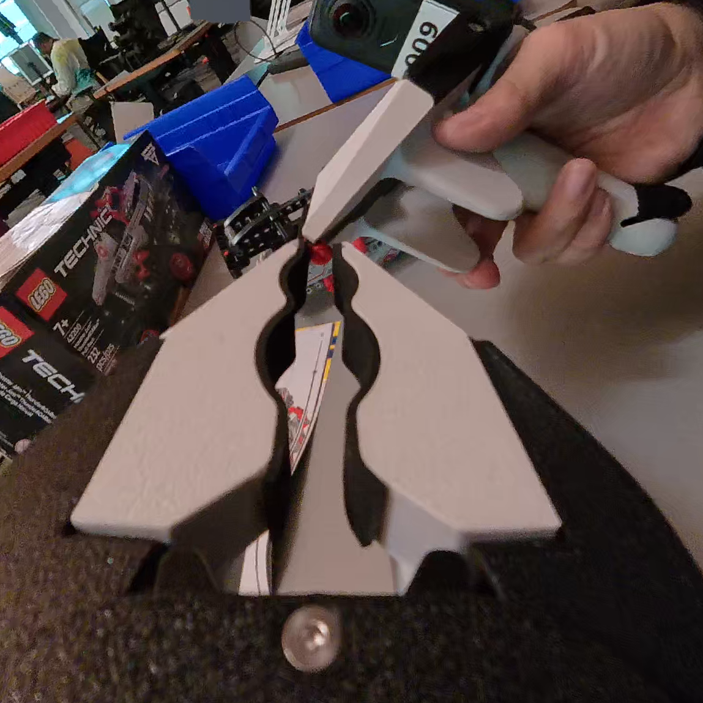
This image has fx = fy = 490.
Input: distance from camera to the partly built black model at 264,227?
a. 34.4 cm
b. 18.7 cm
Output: a.
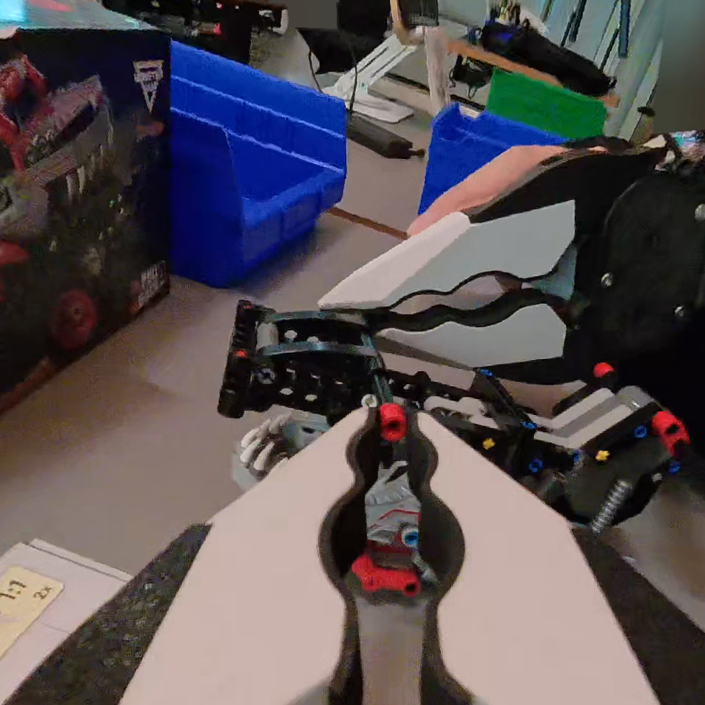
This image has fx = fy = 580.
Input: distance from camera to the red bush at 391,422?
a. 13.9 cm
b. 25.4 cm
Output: a.
